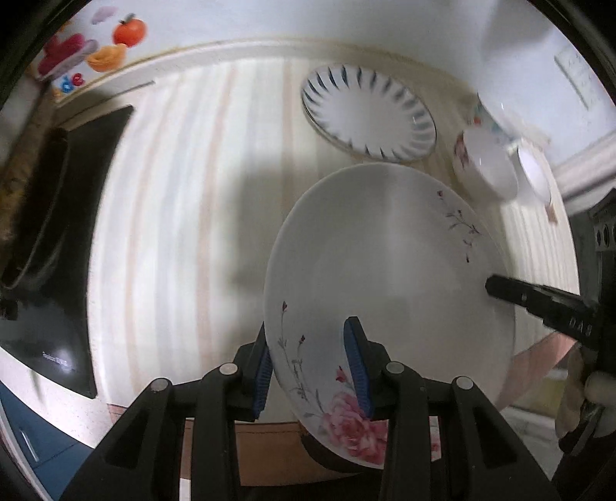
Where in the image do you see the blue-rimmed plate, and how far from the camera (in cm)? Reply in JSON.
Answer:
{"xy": [370, 112], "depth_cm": 25.2}

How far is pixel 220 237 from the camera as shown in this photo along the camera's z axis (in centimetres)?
18.8

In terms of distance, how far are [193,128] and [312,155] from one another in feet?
0.457

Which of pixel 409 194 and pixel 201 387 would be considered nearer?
pixel 201 387

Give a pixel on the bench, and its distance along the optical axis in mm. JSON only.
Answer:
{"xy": [185, 200], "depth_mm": 190}

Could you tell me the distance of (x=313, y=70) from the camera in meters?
0.257

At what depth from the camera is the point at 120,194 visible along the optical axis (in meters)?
0.180

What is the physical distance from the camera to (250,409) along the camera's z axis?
0.063m

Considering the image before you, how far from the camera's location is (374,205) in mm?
140

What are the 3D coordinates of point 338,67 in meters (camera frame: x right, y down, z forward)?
(0.044, -0.294, 0.268)

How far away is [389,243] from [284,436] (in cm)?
17.3

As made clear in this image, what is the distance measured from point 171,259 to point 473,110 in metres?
0.514

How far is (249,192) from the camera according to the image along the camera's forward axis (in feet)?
0.662

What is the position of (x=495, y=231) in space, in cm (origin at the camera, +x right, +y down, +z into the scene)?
(25.3, -4.1, 24.8)

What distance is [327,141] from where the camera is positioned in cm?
22.8

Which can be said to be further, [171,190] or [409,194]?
[171,190]

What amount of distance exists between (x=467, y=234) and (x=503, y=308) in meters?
0.062

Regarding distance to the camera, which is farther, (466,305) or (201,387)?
(466,305)

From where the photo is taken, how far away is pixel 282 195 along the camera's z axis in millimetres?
206
